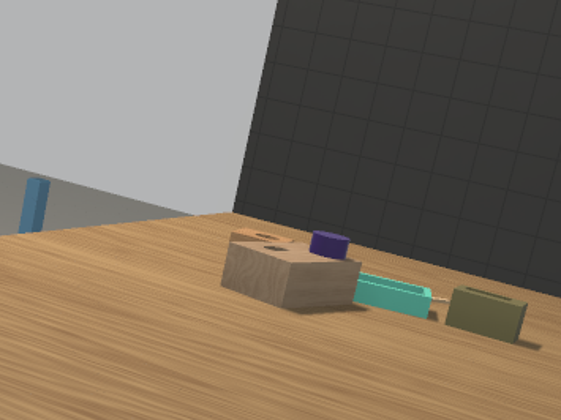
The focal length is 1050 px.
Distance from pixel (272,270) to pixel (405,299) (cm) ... 16.3 cm
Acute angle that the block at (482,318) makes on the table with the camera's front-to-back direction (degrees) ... 70°
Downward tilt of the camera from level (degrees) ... 6°
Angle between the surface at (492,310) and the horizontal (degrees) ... 90°
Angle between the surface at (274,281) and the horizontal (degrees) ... 90°
